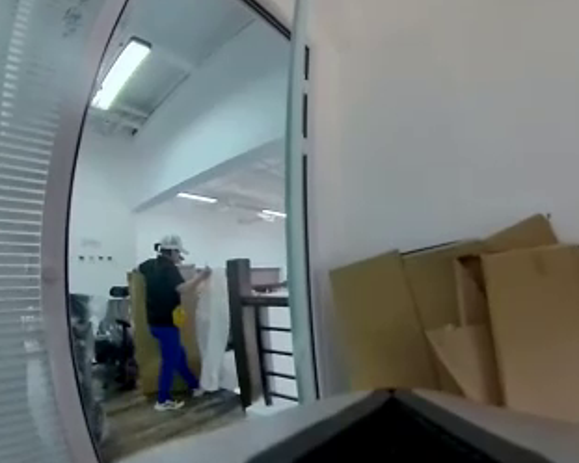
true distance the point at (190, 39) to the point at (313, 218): 100.6 in.
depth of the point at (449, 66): 41.9 in.
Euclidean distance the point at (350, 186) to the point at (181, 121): 97.0 in.
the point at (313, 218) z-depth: 47.0 in.
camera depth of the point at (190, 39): 101.6 in.
